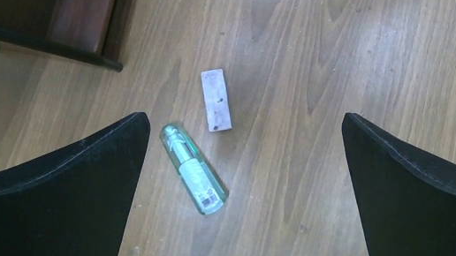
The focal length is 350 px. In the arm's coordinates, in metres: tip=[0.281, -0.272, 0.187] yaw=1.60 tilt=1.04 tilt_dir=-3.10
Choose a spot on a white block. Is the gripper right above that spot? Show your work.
White block: pixel (215, 91)
Going straight down, the gripper lands at: (259, 127)
Offset right in the picture ≈ -0.039 m
Offset up in the picture ≈ 0.032 m
Picture right, in the arm's axes = (cos(yaw), sin(yaw)) = (cos(1.60), sin(1.60)) = (-0.029, 1.000)
Picture up, in the arm's axes = (-sin(yaw), cos(yaw)) = (-1.000, -0.029)
Move = offset right * picture right + offset up * picture up = -0.039 * (-0.029, 1.000) + 0.032 * (-1.000, -0.029) = (-0.031, -0.040) m
New position = tip + move = (0.281, -0.272) + (-0.031, -0.040) = (0.250, -0.312) m
Distance to move = sqrt((-0.031)^2 + (-0.040)^2) = 0.051 m
Lined up (within 0.02 m)? 0.051 >= 0.02, so no
